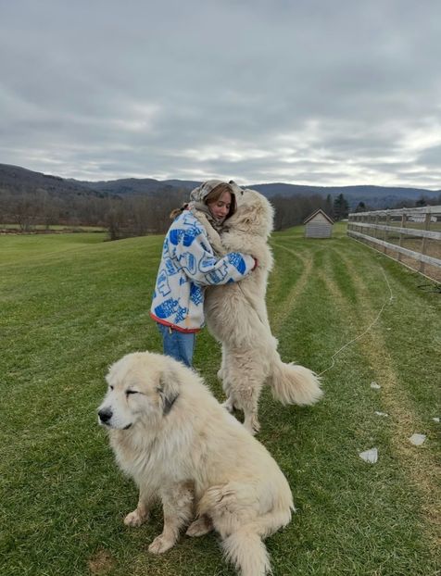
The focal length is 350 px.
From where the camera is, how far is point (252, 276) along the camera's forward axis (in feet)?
12.7

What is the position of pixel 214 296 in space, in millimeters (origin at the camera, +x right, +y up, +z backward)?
(-66, -96, -3857)

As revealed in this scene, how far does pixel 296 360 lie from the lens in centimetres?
608

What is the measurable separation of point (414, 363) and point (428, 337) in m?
1.37

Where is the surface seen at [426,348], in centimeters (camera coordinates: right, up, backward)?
(362, -107, -620)

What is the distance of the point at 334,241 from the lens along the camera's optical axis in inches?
1081

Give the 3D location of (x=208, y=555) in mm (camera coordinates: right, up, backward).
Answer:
(-83, -1916, -2529)

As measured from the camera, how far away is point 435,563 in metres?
2.46

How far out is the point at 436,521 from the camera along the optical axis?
2789 millimetres

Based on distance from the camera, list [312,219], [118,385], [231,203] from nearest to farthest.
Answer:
[118,385] < [231,203] < [312,219]

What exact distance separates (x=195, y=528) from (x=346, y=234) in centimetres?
3369

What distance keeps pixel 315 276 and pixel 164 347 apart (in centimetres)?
1095

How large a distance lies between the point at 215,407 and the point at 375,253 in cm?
1766

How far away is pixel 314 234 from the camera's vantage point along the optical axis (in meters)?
32.8

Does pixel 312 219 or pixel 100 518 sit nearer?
pixel 100 518

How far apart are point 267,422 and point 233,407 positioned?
45 cm

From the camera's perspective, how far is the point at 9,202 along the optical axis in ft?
260

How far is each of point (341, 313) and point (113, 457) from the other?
668 cm

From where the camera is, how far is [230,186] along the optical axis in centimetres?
361

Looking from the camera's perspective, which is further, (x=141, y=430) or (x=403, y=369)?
(x=403, y=369)

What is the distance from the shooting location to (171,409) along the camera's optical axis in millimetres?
2537

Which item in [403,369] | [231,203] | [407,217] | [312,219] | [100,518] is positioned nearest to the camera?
[100,518]
